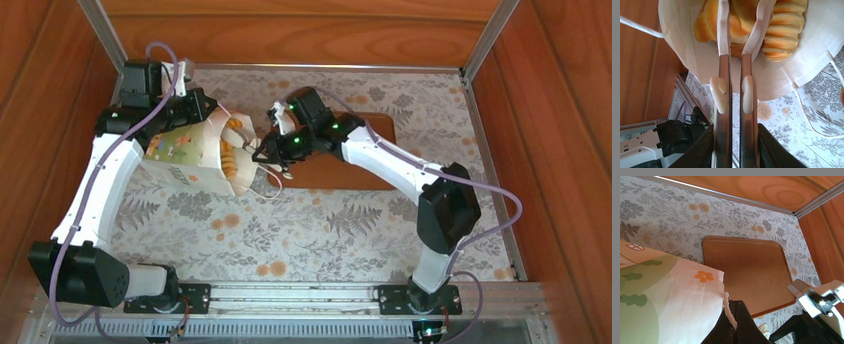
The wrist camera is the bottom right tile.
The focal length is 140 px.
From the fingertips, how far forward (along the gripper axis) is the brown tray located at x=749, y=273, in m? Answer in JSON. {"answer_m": 0.337}
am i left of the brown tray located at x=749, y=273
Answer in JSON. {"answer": true}
